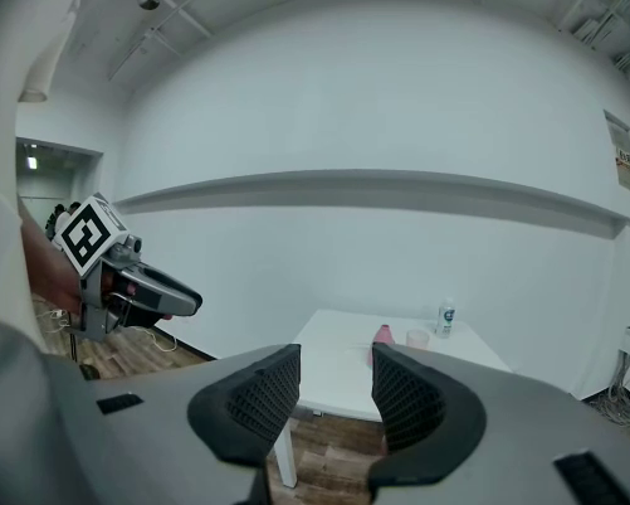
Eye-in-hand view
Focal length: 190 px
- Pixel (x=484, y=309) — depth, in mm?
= 794
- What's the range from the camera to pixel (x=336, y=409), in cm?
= 40.3
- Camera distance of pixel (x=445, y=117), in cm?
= 66.9
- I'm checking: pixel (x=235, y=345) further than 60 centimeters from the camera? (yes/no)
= yes
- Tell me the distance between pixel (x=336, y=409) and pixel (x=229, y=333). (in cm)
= 125.7
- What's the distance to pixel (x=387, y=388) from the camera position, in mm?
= 88
